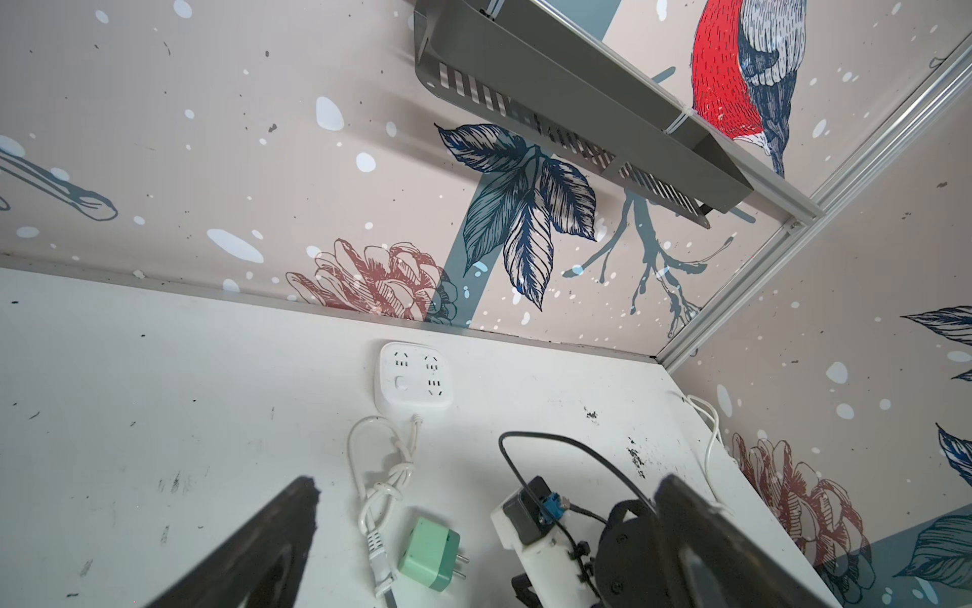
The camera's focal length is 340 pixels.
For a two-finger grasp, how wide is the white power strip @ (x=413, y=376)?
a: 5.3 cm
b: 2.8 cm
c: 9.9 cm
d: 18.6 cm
c: 9.9 cm
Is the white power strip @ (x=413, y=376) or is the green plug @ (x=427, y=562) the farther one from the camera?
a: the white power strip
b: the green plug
a: the white power strip
